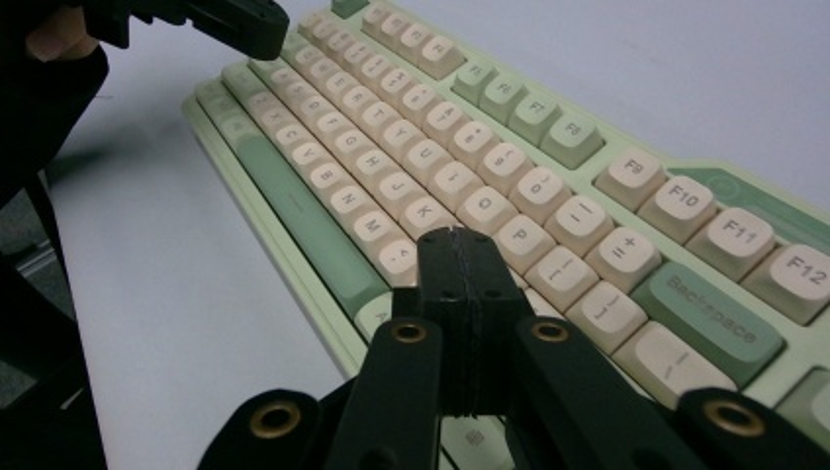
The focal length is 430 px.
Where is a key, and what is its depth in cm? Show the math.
Location: (787, 281)
Edges: (775, 306), (814, 249)
Apparent size = sqrt((814 - 775)^2 + (306 - 249)^2) = 69 px
True size ≈ 1.9 cm
Depth = focal length * true size / apparent size = 430 * 1.9 / 69 = 11.8 cm
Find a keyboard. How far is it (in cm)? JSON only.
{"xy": [382, 138], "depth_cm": 19.4}
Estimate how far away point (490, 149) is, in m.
0.173
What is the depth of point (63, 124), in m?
0.242
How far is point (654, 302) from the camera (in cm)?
12.6
